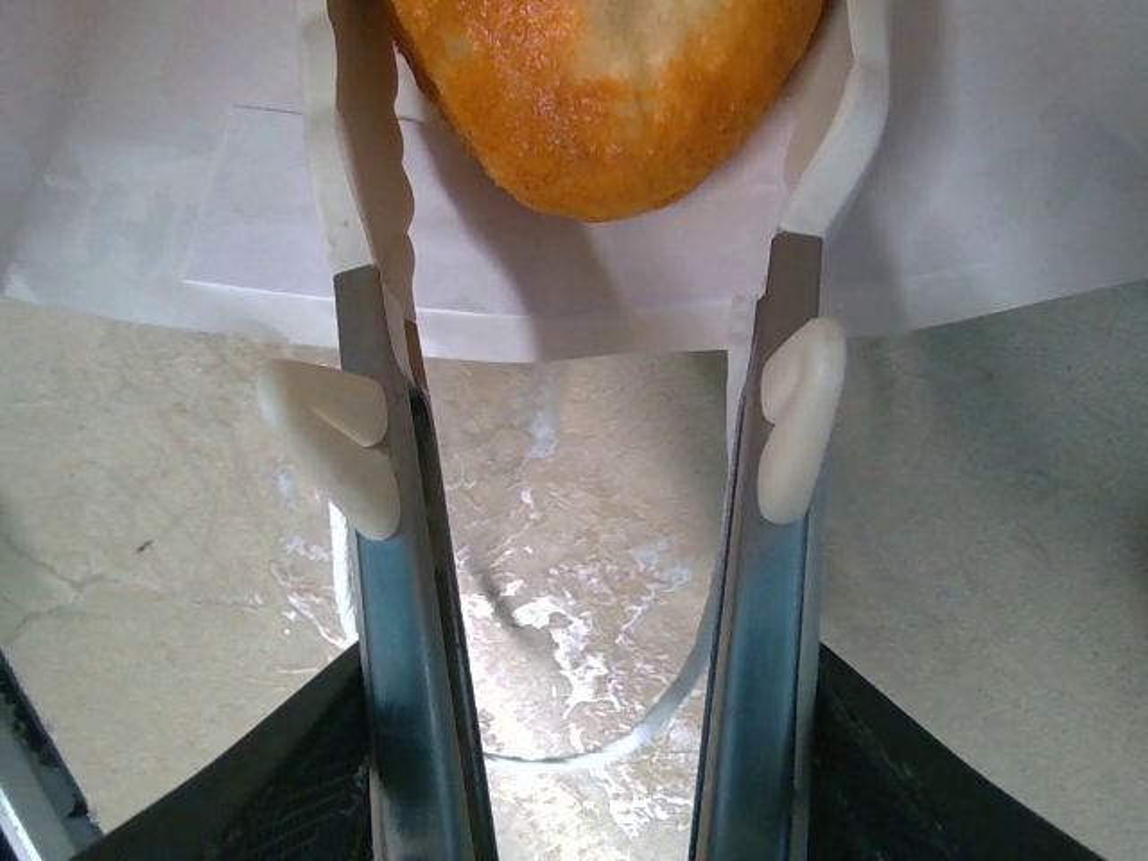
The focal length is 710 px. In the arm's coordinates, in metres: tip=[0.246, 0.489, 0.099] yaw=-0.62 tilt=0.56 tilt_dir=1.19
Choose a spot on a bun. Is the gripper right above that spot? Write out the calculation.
Bun: pixel (600, 108)
Spot straight below the gripper: (636, 574)
Gap right in the picture ≈ 0.002 m
Gap up in the picture ≈ 0.081 m
Picture right, in the arm's axes = (cos(yaw), sin(yaw)) = (cos(-0.62), sin(-0.62)) = (0.814, -0.581)
Picture up, in the arm's axes = (-sin(yaw), cos(yaw)) = (0.581, 0.814)
Move = gap right * picture right + gap up * picture up = 0.002 * (0.814, -0.581) + 0.081 * (0.581, 0.814) = (0.049, 0.065) m
Goal = tip + move = (0.246, 0.489) + (0.049, 0.065) = (0.295, 0.554) m
Length of the move = sqrt(0.049^2 + 0.065^2) = 0.081 m
Lined up (within 0.02 m)? 0.081 >= 0.02, so no
